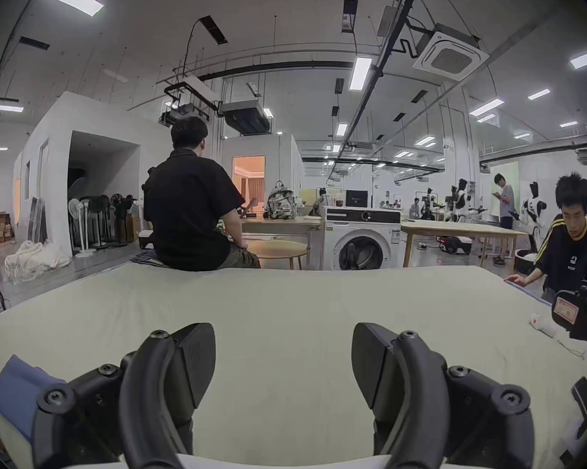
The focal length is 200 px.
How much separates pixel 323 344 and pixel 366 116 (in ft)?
31.794

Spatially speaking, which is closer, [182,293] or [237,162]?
[182,293]

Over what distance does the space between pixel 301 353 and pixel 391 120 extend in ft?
32.898

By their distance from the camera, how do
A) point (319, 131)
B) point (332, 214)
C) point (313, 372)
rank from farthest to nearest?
point (319, 131), point (332, 214), point (313, 372)

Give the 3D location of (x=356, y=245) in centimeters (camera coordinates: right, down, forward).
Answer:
(48.9, 8.7, 153.3)

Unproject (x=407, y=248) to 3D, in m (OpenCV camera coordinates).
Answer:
(0.935, 0.116, 1.511)

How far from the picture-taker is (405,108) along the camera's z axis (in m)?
6.783

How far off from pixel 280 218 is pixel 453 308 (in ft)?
4.583

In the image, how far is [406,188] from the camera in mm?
7272

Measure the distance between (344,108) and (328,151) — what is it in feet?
6.733

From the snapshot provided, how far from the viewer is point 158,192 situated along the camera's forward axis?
0.809 m

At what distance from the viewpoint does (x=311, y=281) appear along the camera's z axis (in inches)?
32.62

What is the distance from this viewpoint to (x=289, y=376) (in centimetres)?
33.2

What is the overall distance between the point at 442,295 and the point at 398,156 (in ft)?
28.742

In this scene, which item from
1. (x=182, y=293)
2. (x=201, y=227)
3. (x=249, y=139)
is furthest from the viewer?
(x=249, y=139)

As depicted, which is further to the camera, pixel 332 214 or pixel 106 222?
pixel 106 222

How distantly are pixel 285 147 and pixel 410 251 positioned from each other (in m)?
5.635

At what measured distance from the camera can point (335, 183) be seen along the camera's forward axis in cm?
803.6

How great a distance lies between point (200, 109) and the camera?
15.230ft

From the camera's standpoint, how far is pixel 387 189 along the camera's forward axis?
7.644 metres

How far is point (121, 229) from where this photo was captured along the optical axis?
341.9 centimetres

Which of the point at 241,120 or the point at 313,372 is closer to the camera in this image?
the point at 313,372

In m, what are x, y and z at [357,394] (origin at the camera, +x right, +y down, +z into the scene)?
(0.119, 0.285, 0.281)
